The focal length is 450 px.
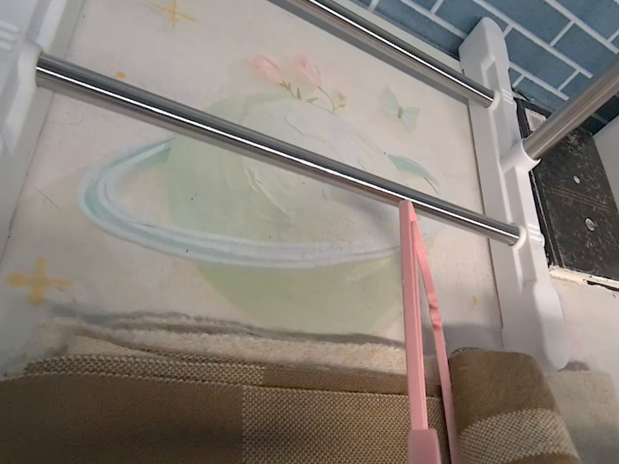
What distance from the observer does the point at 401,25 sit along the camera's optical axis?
21.19 inches

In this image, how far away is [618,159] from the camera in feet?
1.699

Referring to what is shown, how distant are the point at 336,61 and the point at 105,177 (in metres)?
0.225

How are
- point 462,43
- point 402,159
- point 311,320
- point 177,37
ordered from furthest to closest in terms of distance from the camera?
point 462,43, point 402,159, point 177,37, point 311,320

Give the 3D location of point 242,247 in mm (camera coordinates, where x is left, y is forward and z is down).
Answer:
(39, 313, 12)

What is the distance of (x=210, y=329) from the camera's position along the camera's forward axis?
27.8 cm

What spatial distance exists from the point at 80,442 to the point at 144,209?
13.3 cm

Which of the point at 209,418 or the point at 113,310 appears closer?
the point at 209,418

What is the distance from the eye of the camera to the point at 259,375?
0.250m

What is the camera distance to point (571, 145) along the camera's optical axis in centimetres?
51.8

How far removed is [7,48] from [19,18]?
0.066 ft

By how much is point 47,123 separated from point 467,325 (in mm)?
301

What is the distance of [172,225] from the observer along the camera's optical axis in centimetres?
30.3

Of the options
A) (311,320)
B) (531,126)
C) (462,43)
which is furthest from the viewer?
(462,43)

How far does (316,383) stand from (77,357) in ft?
0.371

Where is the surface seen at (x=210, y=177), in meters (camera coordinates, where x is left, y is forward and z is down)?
(0.060, 0.329, -0.031)

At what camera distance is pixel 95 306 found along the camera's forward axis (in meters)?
0.266

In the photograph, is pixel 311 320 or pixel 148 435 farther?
pixel 311 320

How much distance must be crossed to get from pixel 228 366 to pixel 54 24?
0.199 metres

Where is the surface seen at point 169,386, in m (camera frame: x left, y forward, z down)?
(0.063, 0.230, 0.070)

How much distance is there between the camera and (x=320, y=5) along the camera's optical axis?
41.8 centimetres

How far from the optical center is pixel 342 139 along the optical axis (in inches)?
15.56
